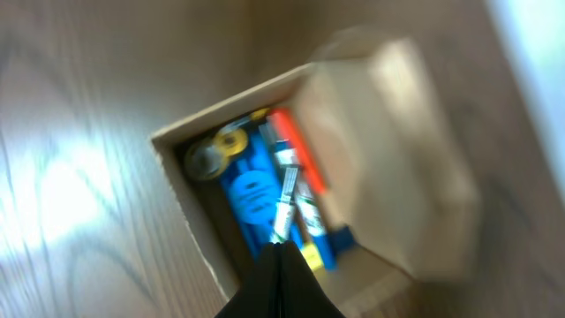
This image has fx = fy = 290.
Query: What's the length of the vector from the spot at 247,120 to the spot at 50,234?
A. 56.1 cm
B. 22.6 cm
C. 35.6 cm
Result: B
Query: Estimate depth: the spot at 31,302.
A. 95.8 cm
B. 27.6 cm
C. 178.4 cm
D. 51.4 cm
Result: B
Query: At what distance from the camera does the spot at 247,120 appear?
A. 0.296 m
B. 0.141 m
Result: A
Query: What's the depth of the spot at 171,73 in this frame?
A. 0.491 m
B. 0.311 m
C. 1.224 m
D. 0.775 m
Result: B
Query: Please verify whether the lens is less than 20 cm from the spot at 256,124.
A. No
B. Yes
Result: A
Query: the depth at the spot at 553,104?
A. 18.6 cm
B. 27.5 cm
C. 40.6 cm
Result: C
